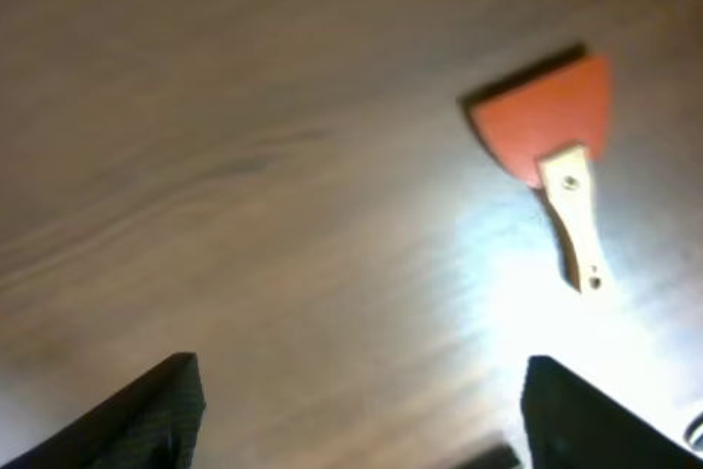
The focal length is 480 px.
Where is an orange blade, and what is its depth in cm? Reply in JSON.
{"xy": [546, 115], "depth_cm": 32.4}
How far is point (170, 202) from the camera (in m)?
0.31
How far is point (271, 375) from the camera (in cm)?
36.1
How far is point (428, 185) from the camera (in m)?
0.34
